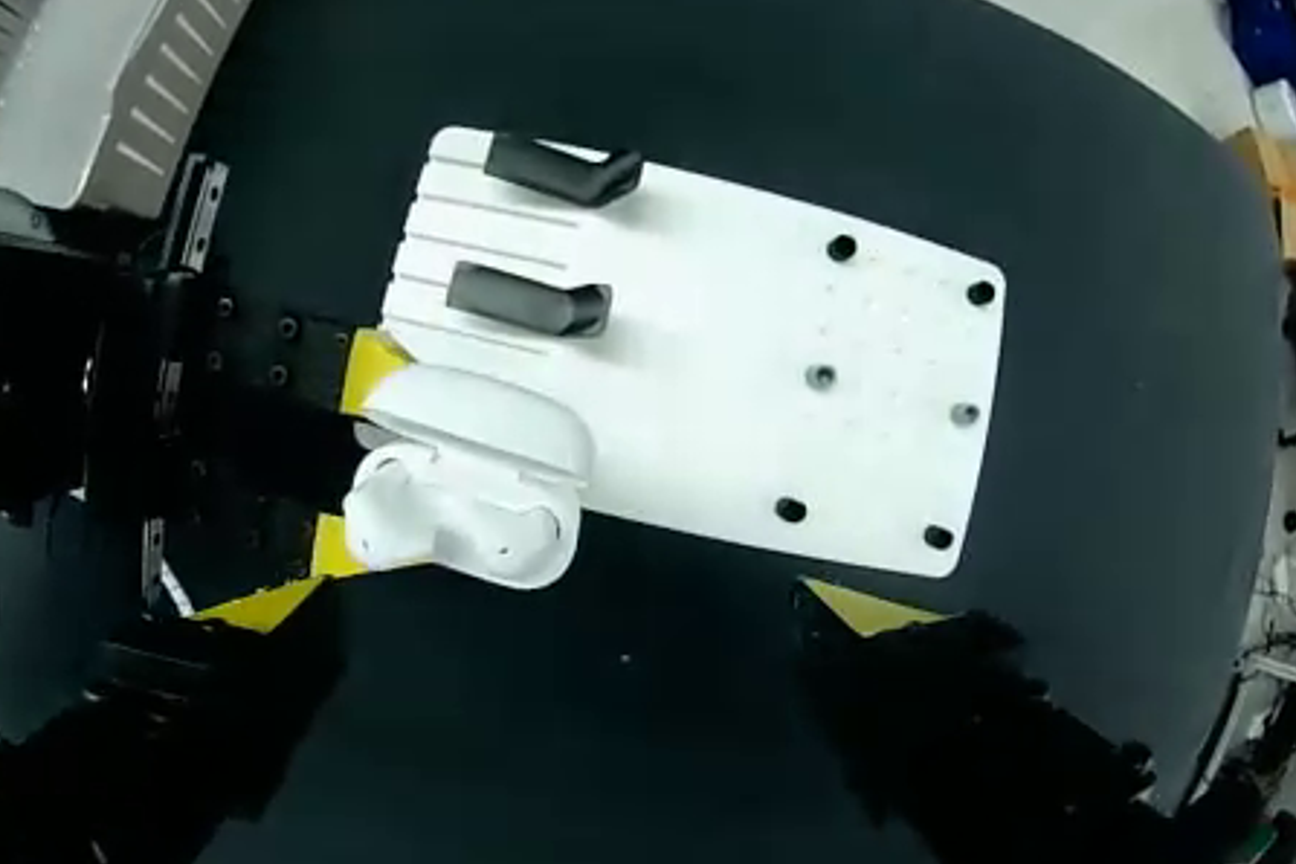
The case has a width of 4.6 cm.
